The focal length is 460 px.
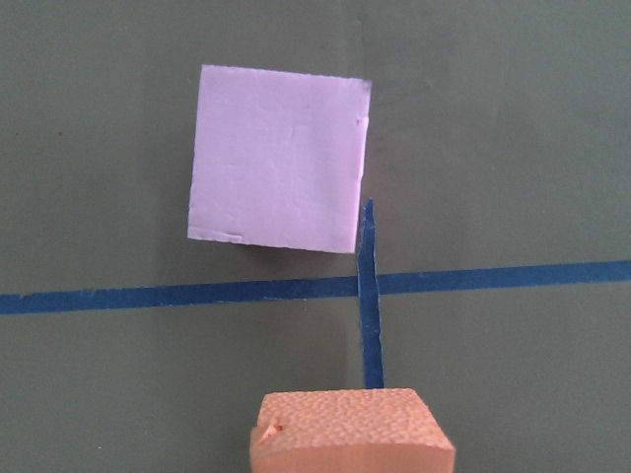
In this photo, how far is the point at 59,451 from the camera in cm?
21.8

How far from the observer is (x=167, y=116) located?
0.219 meters

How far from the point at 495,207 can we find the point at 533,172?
0.082 ft

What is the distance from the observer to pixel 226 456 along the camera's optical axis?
21.9cm

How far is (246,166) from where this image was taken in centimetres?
16.1

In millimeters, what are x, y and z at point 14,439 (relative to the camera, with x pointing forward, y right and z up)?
(218, -145, -96)

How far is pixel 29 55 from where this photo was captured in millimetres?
218

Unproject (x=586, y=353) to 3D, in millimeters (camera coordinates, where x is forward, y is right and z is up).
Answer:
(220, 130, -55)

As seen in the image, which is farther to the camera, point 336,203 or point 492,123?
point 492,123

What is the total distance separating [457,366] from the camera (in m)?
0.220

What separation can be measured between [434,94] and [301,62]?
66mm

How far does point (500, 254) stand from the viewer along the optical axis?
0.722ft

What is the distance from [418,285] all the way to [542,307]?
6.1 cm

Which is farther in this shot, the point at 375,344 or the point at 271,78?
the point at 375,344

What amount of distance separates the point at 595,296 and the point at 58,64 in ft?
0.921

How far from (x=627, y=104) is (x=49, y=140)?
0.913 ft

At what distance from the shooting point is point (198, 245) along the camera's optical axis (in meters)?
0.219

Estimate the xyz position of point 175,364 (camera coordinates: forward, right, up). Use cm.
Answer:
(21.9, -6.7, -6.0)

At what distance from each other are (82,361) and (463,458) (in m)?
0.188

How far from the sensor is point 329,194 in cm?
16.1
